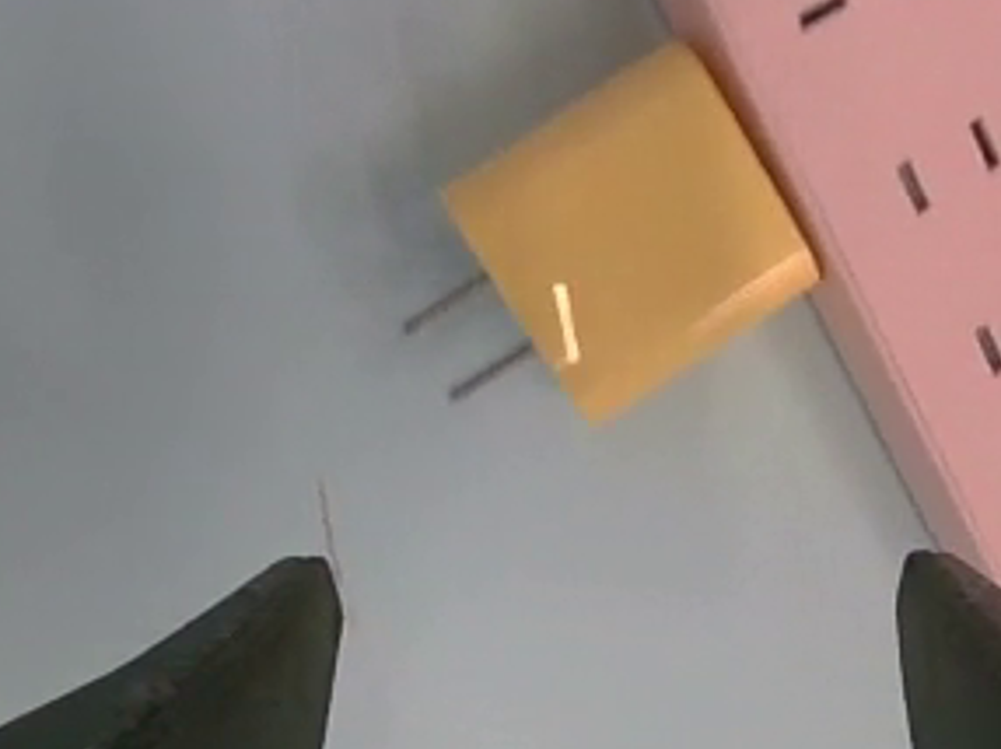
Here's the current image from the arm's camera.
Query: Edge to edge, how wide is the yellow plug? [cm] A rough figure will do.
Result: approximately 4 cm
Query: depth from camera for the pink power strip
[cm] A rough figure will do.
Result: approximately 20 cm
